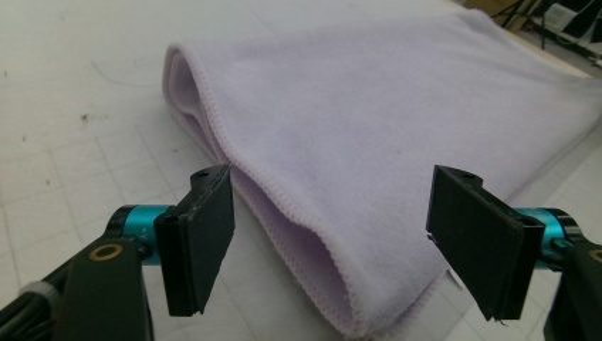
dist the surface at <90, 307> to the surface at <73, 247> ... 9 centimeters.
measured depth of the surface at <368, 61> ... 23 centimeters.
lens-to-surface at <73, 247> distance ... 12 centimeters.
